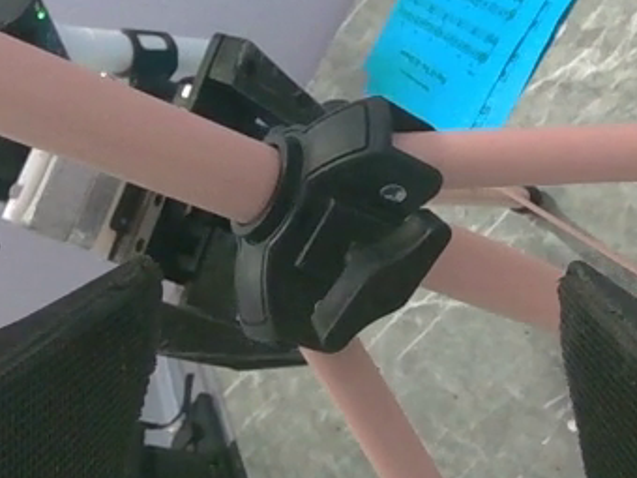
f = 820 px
[request] Compute the norm of the vector from point (473, 456) to point (285, 295). (Unit: m)
[reply] 0.33 m
[request] Is it the case that point (285, 295) lies farther from the camera than point (237, 407)?
[reply] no
[request] Work out how far point (473, 392) is from the camera's viewpoint. (Unit: m)
[reply] 0.50 m
[request] How far does point (594, 328) sit from point (192, 197)? (Unit: m)
[reply] 0.10 m
